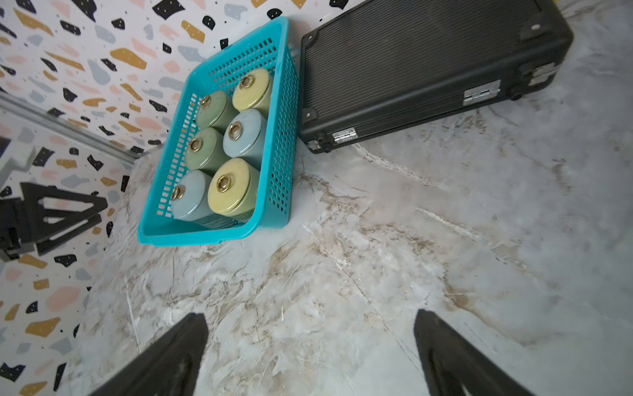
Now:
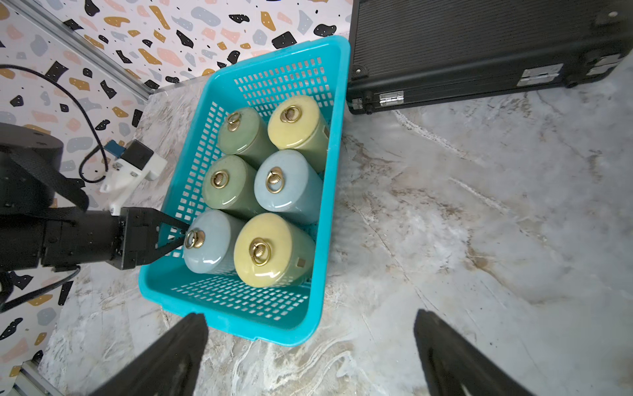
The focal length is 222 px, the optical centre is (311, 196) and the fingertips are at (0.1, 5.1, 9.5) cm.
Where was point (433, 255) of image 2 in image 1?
[410, 298]
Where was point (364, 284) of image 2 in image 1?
[344, 339]
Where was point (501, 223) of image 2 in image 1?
[476, 252]
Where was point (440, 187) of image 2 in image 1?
[408, 219]
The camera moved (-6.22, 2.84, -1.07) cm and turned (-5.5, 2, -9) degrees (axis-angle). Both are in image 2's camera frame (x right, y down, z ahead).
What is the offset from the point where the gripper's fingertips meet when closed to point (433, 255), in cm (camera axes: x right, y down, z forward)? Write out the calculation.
In image 1: (410, 298)
Lens distortion: small
Corrected for the turn = (410, 298) rotated by (5.5, -2, 9) degrees = (383, 285)
Parallax in x = 383 - 433 = -50 px
Pixels from centre = 383 - 311 = 72 px
Depth = (focal length * move right - pixels from centre * move ahead) / parallax = (222 * (-6.22) - 72 * (-1.07)) / (-50) = (-1380.84 - (-77.04)) / (-50) = -1303.8 / (-50) = 26.1 cm
Right of the camera ~ 14.3 cm
Down from the camera ~ 6.5 cm
Offset = (right, down, depth) - fingertips = (14.3, 6.5, 26.1) - (0.1, 5.1, 9.5) = (14.2, 1.4, 16.6) cm
Is that point where the fingertips would close? no
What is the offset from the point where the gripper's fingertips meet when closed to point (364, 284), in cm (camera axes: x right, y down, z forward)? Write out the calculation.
In image 1: (344, 339)
Lens distortion: small
Corrected for the turn = (344, 339) rotated by (5.5, -2, 9) degrees = (315, 313)
Parallax in x = 315 - 364 = -49 px
Pixels from centre = 315 - 311 = 4 px
Depth = (focal length * move right - pixels from centre * move ahead) / parallax = (222 * (-6.22) - 4 * (-1.07)) / (-49) = (-1380.84 - (-4.28)) / (-49) = -1376.56 / (-49) = 28.1 cm
Right of the camera ~ 6.7 cm
Down from the camera ~ 10.4 cm
Offset = (right, down, depth) - fingertips = (6.7, 10.4, 28.1) - (0.1, 5.1, 9.5) = (6.6, 5.3, 18.6) cm
Is that point where the fingertips would close? no
